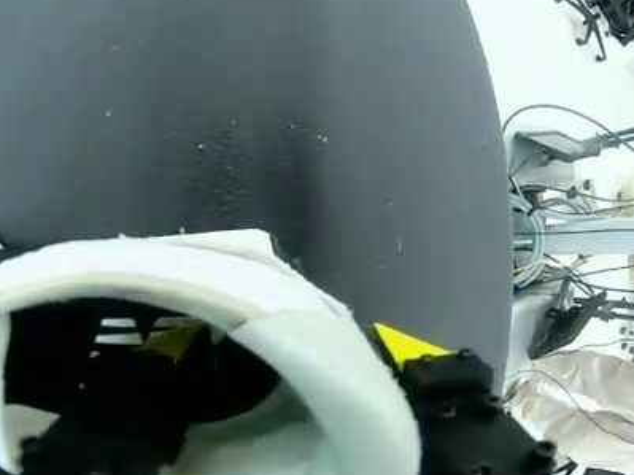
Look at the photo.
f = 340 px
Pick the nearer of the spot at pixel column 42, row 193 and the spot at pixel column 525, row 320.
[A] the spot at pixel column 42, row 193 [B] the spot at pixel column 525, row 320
[A]
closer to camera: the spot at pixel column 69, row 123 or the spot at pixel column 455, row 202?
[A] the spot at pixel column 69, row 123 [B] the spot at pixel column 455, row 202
[A]
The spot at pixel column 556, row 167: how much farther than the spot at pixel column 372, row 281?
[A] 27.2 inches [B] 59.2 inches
[A]
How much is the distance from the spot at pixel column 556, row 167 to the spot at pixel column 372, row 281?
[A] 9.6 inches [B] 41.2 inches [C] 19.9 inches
[B]
